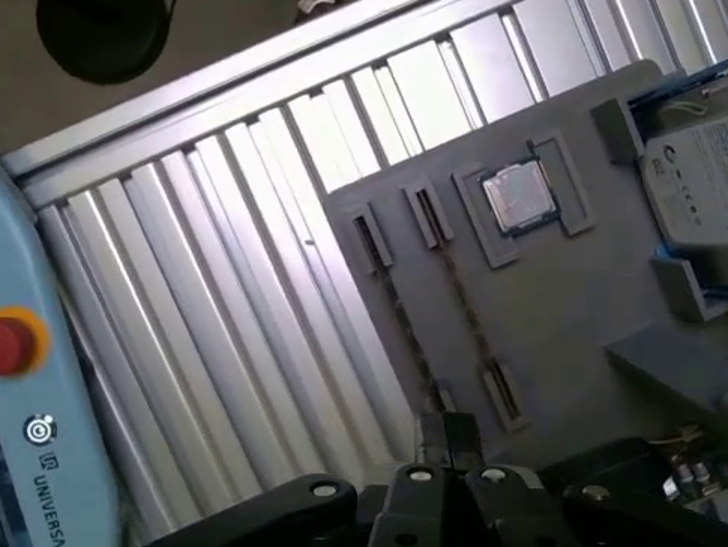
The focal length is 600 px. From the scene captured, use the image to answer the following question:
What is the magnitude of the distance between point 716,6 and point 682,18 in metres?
0.022

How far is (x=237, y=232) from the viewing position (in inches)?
13.61

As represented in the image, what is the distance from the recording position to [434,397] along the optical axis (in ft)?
1.107

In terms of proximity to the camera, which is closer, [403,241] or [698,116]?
[698,116]

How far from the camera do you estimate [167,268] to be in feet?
1.151

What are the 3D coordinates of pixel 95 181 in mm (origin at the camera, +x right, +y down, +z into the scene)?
(-154, -53, 345)

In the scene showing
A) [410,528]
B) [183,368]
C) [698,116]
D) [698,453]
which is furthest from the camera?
[183,368]

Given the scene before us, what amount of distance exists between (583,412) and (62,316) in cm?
29.6

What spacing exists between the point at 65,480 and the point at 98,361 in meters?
0.065

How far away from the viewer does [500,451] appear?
346mm

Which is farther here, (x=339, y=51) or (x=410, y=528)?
(x=339, y=51)

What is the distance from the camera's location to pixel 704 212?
27.6cm

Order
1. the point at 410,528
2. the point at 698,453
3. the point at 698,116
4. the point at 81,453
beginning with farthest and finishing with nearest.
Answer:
the point at 81,453
the point at 698,453
the point at 698,116
the point at 410,528

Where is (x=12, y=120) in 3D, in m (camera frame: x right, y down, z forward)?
(-0.668, -0.291, 1.144)

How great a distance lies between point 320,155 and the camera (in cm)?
34.0

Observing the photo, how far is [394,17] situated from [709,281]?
0.739ft

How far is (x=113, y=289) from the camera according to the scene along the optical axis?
13.81 inches

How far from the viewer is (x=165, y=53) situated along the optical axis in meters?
1.124

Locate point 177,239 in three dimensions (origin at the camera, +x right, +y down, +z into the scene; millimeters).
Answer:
(-107, -20, 347)

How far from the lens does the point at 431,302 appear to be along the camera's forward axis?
0.339 meters

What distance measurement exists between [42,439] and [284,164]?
196 millimetres

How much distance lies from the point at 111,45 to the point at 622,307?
3.554 ft

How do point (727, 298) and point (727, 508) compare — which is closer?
point (727, 298)
